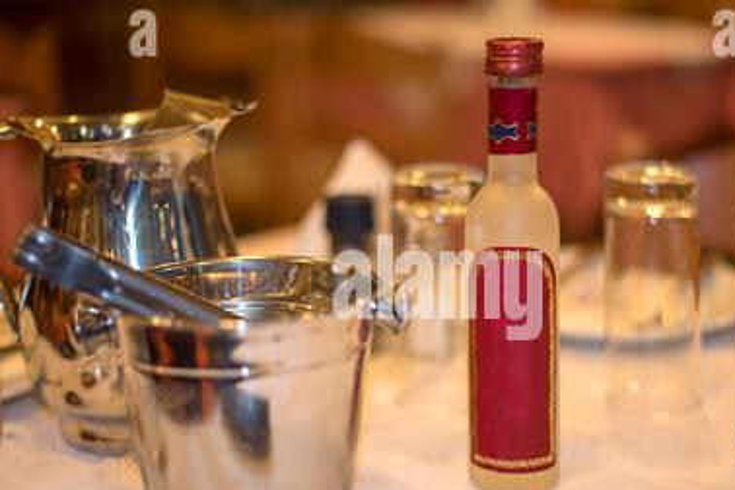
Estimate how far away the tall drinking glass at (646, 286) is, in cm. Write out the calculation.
Endpoints: (652, 160), (652, 413)
Actual size ≈ 20.5 cm
Size in the image = 413 − 160 = 253 px
Focal length ≈ 1320 px
Depth = focal length × actual size ÷ size in the image = 1320 × 20.5 ÷ 253 = 107.0 cm
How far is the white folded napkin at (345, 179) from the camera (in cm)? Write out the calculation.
Endpoints: (370, 141), (303, 254)
Actual size ≈ 13.0 cm
Size in the image = √((370 − 303)² + (254 − 141)²) = 131 px
Depth = focal length × actual size ÷ size in the image = 1320 × 13.0 ÷ 131 = 131.0 cm
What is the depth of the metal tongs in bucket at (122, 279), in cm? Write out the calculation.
Endpoints: (20, 237), (217, 324)
Actual size ≈ 11.4 cm
Size in the image = √((217 − 20)² + (324 − 237)²) = 215 px
Depth = focal length × actual size ÷ size in the image = 1320 × 11.4 ÷ 215 = 70.0 cm
